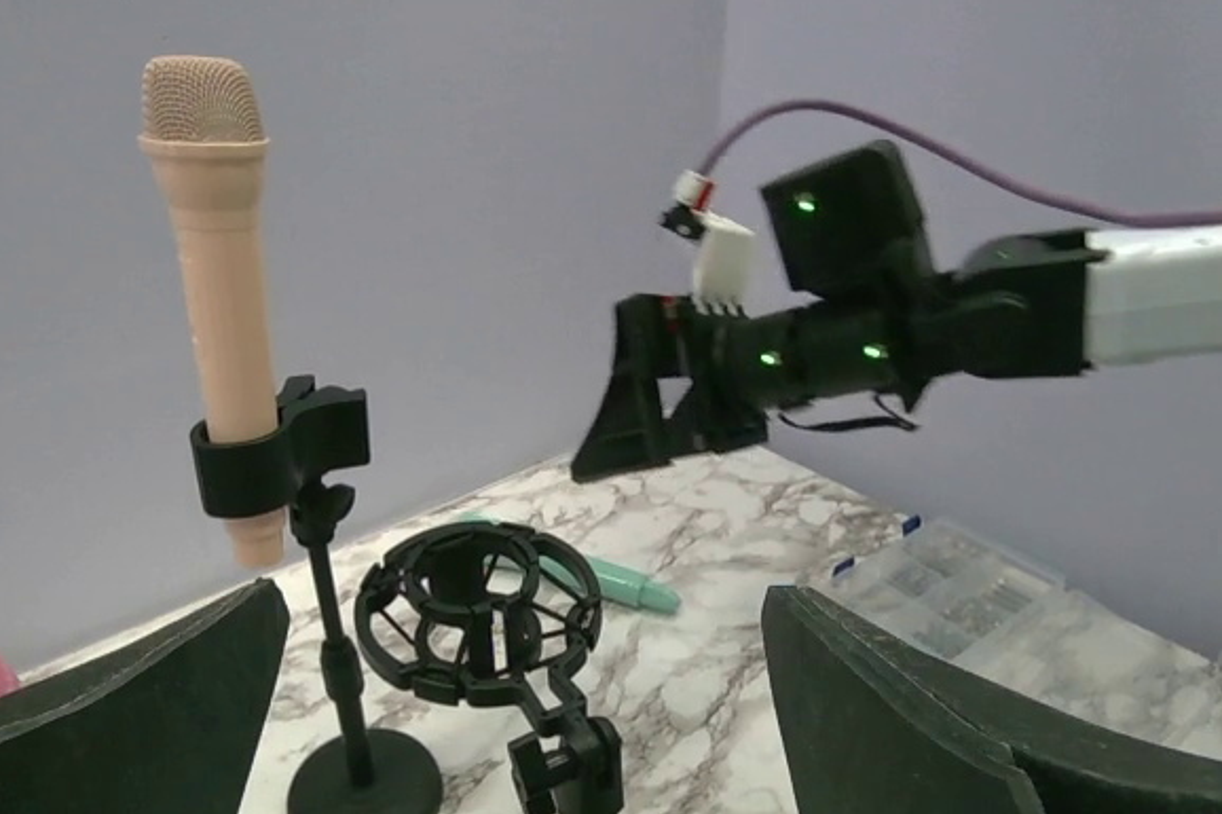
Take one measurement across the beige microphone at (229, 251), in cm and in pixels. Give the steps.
Actual size ~ 16.0 cm
Opposite edges: (184, 58), (271, 431)
Apparent size = sqrt((271 - 184)**2 + (431 - 58)**2) = 383 px
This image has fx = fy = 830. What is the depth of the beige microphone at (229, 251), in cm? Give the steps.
Depth = focal length * actual size / apparent size = 830 * 16.0 / 383 = 34.7 cm
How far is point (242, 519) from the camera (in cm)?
40.3
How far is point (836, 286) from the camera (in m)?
0.428
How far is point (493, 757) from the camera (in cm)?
63.3
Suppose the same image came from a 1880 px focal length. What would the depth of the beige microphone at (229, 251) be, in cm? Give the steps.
Depth = focal length * actual size / apparent size = 1880 * 16.0 / 383 = 78.5 cm
